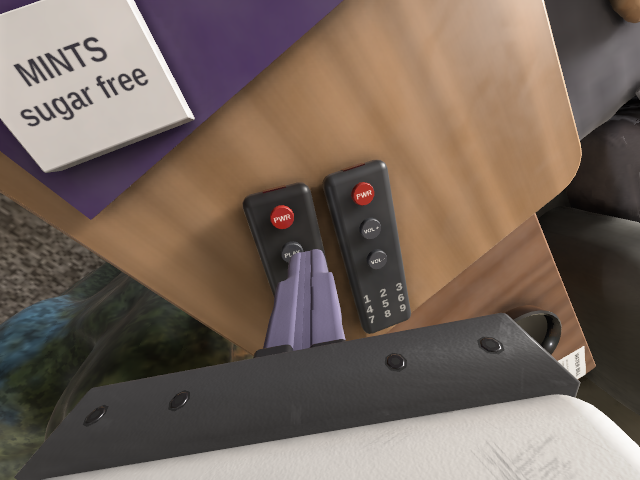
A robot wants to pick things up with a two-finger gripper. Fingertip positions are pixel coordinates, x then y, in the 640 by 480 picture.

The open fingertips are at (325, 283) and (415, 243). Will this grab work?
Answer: Yes

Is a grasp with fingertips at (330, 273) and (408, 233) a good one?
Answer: Yes

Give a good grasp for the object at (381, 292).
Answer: [[330, 267], [406, 239]]

